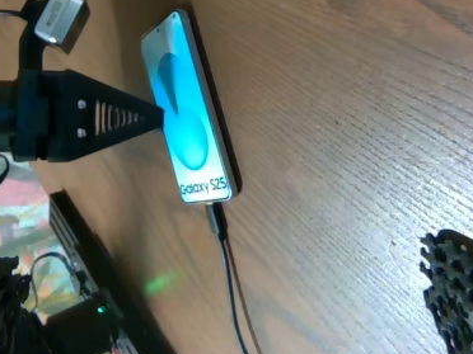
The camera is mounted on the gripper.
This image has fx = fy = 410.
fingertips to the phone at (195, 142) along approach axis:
21 cm.
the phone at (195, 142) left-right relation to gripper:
Left.
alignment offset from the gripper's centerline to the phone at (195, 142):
1 cm to the left, 7 cm down.
